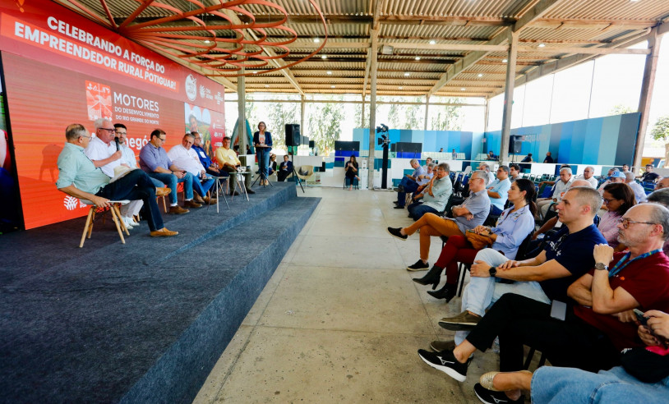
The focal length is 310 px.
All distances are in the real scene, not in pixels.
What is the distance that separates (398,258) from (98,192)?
10.6ft

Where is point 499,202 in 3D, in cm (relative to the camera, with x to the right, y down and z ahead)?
(241, 1, 461)

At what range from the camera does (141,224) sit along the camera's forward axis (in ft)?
12.0

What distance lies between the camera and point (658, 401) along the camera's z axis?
977 mm

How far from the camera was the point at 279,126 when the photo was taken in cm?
1970

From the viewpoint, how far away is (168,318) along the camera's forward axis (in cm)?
164

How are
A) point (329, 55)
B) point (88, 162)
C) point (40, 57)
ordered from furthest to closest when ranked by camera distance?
point (329, 55)
point (40, 57)
point (88, 162)

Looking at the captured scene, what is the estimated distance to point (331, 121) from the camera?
19.9 metres

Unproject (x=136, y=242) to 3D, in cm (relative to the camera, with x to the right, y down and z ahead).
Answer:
(-184, 38, 292)

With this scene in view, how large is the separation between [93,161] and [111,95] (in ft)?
7.26

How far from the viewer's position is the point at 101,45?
446 centimetres

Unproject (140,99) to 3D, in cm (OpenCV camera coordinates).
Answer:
(-330, -174, 534)

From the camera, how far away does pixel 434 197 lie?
184 inches

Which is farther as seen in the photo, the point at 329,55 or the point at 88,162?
the point at 329,55

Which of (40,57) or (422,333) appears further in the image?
(40,57)

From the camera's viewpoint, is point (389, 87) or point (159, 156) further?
point (389, 87)

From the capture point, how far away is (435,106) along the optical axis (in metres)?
19.3

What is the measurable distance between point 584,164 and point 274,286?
494 inches

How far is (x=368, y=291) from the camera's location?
9.32 feet

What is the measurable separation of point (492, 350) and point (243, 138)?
6.92 meters

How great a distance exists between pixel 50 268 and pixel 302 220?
3.33 metres

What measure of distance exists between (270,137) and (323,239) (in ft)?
11.2

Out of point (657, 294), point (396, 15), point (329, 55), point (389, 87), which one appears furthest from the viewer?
point (389, 87)
